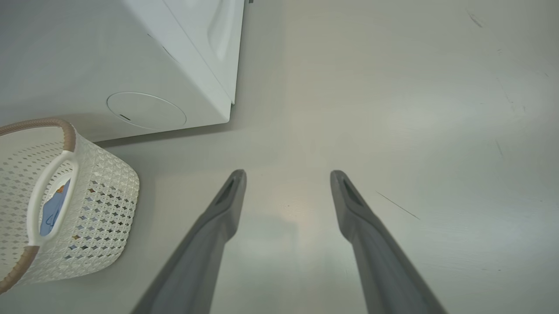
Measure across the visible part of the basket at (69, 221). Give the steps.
Physical size ≈ 21.7 cm
Edges: (69, 123), (69, 278)
Size in the image = 278 − 123 = 155 px
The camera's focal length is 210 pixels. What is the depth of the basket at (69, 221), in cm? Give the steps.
Depth = focal length × physical size ÷ size in the image = 210 × 21.7 ÷ 155 = 29.4 cm
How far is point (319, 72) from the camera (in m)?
0.425
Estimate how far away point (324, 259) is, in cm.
30.0
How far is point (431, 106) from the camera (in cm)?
34.2
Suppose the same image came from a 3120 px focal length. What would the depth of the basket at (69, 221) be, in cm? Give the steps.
Depth = focal length × physical size ÷ size in the image = 3120 × 21.7 ÷ 155 = 436.8 cm
